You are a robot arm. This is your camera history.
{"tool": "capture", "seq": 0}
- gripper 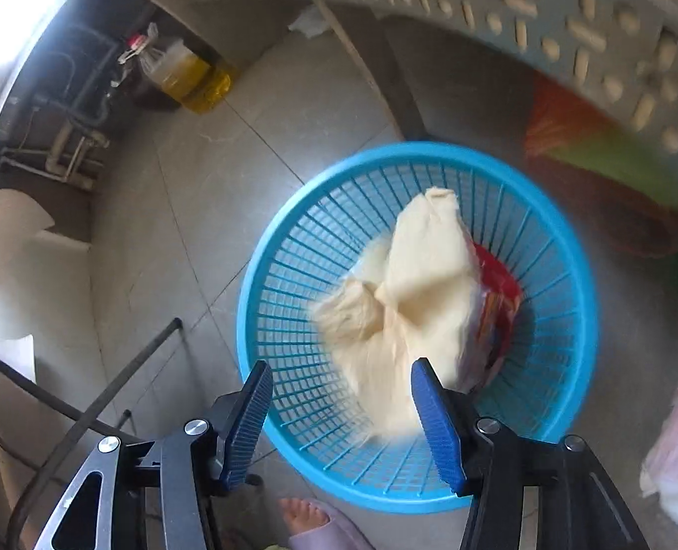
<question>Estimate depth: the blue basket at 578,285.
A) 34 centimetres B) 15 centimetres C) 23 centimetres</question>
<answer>B</answer>
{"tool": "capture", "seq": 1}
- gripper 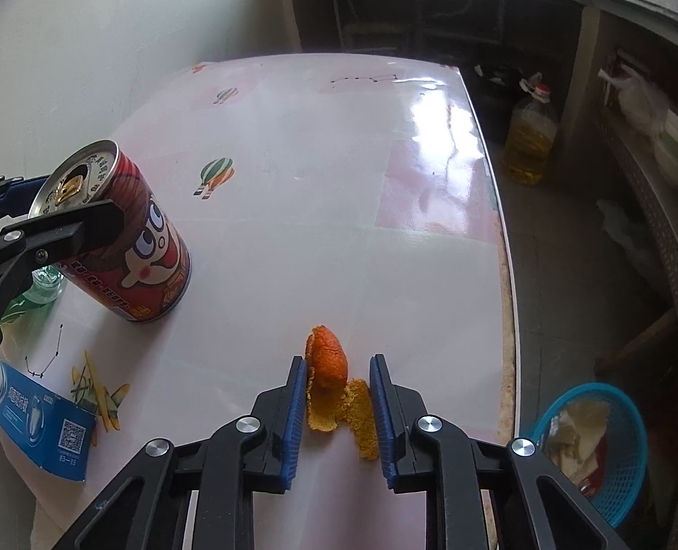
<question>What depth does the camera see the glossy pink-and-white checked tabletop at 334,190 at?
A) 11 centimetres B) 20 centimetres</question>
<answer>B</answer>
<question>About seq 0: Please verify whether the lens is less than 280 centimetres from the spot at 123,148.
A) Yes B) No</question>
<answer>A</answer>
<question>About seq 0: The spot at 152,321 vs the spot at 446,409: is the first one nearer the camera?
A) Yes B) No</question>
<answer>B</answer>
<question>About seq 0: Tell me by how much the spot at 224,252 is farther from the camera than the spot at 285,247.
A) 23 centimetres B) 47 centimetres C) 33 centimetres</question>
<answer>C</answer>
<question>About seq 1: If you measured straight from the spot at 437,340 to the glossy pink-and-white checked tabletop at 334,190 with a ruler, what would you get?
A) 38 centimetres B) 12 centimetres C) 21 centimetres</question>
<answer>B</answer>
